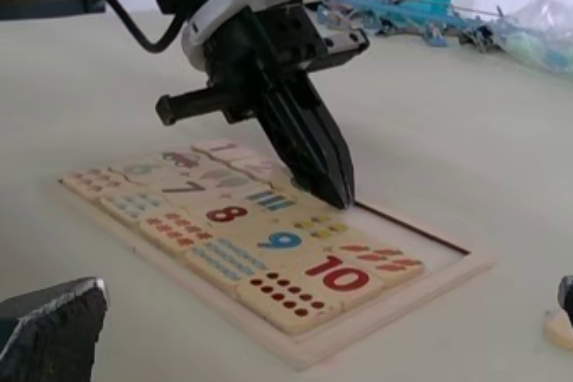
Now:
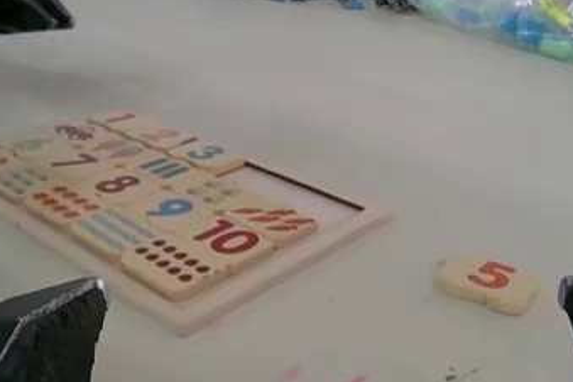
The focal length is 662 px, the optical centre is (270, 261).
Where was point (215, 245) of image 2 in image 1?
[327, 281]
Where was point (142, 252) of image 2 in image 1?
[257, 284]
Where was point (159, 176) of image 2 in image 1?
[266, 208]
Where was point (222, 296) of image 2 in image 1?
[337, 333]
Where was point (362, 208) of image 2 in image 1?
[467, 252]
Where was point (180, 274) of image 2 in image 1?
[295, 308]
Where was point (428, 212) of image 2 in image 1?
[532, 260]
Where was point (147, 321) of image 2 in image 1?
[267, 354]
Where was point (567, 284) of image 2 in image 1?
on the gripper
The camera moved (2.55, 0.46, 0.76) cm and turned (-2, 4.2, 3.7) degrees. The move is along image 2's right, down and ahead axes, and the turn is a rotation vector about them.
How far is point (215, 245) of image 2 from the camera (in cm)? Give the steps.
Match in image 1: (327, 281)
Lens distortion: small
Corrected for the turn = (327, 281) rotated by (2, -4.2, -3.7) degrees = (279, 256)
Shift in x = 279 - 215 = 64 px
Pixels from centre = 279 - 270 = 9 px
Depth = (focal length * move right - pixels from centre * move ahead) / shift = (662 * 2.55 - 9 * 0.76) / 64 = (1688.1 - 6.84) / 64 = 1681.26 / 64 = 26.3 cm
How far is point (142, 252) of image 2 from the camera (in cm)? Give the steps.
Match in image 1: (257, 284)
Lens distortion: small
Corrected for the turn = (257, 284) rotated by (2, -4.2, -3.7) degrees = (209, 263)
Shift in x = 209 - 142 = 67 px
Pixels from centre = 209 - 270 = -61 px
Depth = (focal length * move right - pixels from centre * move ahead) / shift = (662 * 2.55 - (-61) * 0.76) / 67 = (1688.1 - (-46.36)) / 67 = 1734.46 / 67 = 25.9 cm
